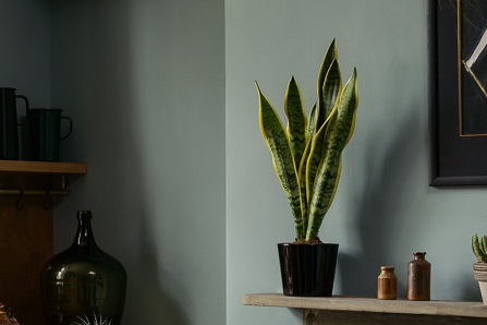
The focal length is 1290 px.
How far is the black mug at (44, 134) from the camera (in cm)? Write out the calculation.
Edge pixels: (46, 108), (46, 162)
Real span ≈ 17.9 cm
Apparent span = 162 − 108 = 54 px
Depth = focal length × real span / apparent span = 1290 × 17.9 / 54 = 427.6 cm
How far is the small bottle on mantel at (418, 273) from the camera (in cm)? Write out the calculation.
Edge pixels: (419, 251), (418, 301)
Real span ≈ 12.3 cm
Apparent span = √((419 − 418)² + (301 − 251)²) = 50 px
Depth = focal length × real span / apparent span = 1290 × 12.3 / 50 = 317.3 cm
